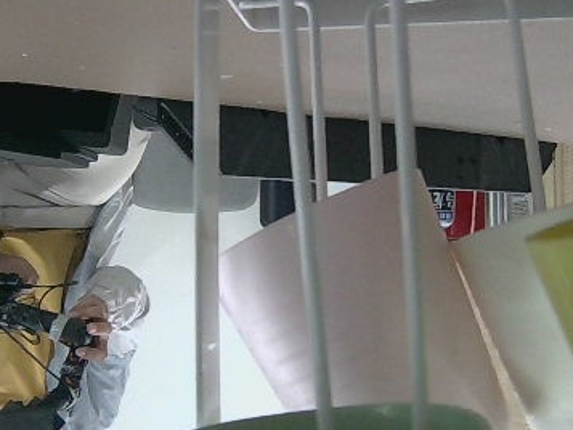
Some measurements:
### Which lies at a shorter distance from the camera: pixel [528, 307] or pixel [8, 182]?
pixel [528, 307]

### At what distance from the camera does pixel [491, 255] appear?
207 millimeters

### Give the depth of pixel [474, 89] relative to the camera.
436 millimeters

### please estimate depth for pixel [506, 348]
214 millimeters

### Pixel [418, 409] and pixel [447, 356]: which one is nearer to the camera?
pixel [418, 409]

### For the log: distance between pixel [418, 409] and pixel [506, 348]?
60 millimeters

